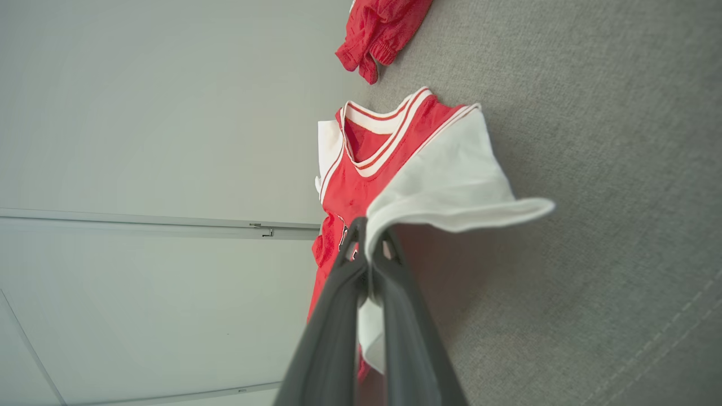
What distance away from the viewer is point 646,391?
0.122m

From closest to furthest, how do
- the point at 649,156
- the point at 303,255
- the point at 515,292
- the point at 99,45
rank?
the point at 649,156 < the point at 515,292 < the point at 99,45 < the point at 303,255

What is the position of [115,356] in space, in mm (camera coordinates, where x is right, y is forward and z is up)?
(-798, 867, -509)

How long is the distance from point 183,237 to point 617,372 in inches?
34.98

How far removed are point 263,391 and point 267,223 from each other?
2.706 feet

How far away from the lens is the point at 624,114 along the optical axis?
12.1 centimetres

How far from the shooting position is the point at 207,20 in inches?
22.72

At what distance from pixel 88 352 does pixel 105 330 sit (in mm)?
116

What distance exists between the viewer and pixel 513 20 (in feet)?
0.539

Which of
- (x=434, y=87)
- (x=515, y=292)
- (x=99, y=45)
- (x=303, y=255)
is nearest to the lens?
(x=515, y=292)

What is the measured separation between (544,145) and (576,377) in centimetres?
12.6

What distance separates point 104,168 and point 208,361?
0.750m

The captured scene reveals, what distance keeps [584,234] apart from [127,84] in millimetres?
809

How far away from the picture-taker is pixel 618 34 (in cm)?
12.2

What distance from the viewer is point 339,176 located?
1.154 feet

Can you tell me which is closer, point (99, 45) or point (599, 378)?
point (599, 378)

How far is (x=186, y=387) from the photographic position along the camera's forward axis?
1.015 meters

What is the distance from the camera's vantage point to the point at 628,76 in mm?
119

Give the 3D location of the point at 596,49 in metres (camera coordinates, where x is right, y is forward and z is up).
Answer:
(0.112, 0.129, 0.072)

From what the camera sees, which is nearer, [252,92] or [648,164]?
[648,164]

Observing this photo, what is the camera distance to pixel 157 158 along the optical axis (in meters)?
0.666

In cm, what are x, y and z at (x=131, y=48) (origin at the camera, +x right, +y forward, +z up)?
(-47.9, 56.1, 31.7)

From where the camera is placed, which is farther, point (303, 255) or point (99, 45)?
point (303, 255)
